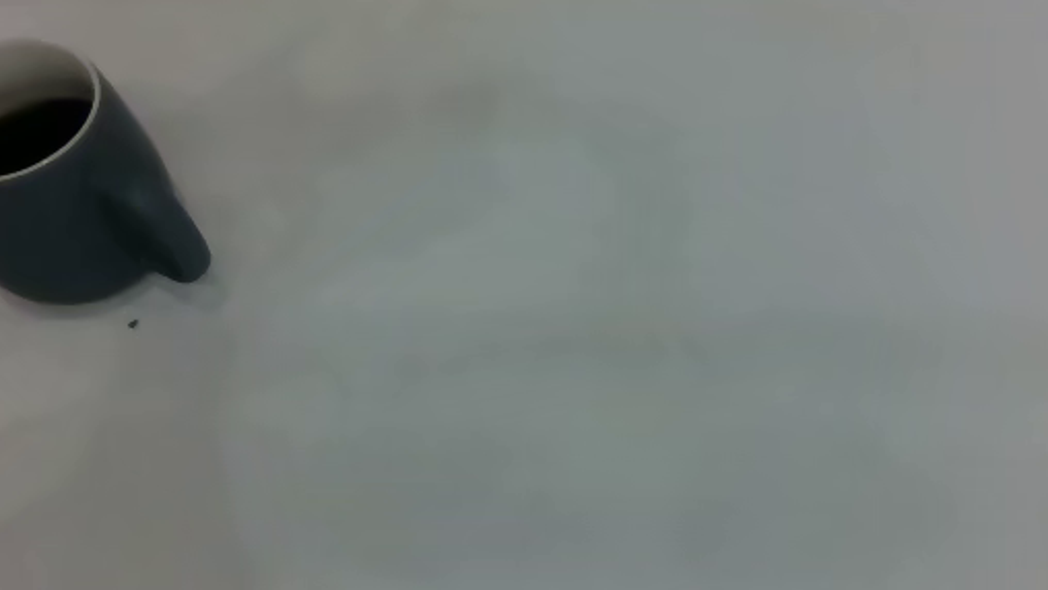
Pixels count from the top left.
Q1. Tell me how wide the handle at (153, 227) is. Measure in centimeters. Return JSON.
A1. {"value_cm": 2.6}

